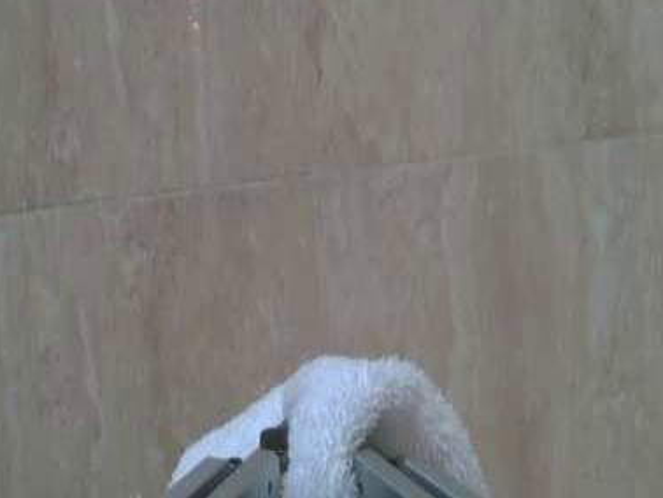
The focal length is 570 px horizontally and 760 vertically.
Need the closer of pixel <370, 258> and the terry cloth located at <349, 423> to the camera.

terry cloth located at <349, 423>

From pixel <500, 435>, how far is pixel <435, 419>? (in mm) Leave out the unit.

202

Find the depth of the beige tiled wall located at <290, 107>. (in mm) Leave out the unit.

336

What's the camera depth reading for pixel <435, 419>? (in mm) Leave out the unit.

182

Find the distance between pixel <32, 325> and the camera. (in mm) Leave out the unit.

317

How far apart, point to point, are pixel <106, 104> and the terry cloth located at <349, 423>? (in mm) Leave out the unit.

228

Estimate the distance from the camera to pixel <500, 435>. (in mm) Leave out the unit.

364

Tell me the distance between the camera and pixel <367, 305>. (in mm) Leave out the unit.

348

